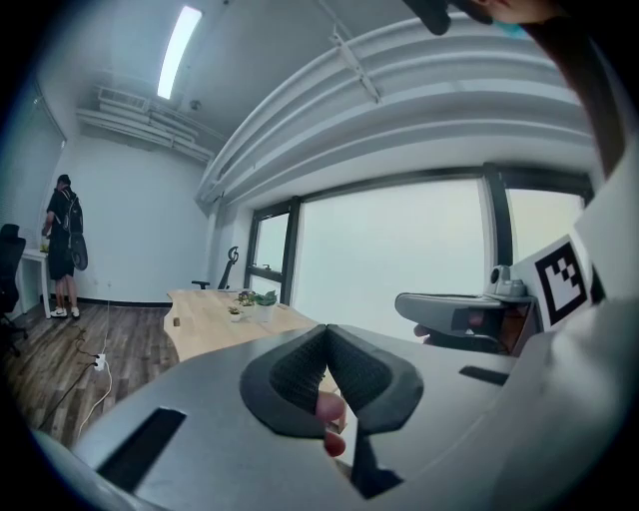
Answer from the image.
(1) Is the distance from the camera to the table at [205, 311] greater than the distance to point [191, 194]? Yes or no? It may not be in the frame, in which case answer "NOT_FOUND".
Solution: No.
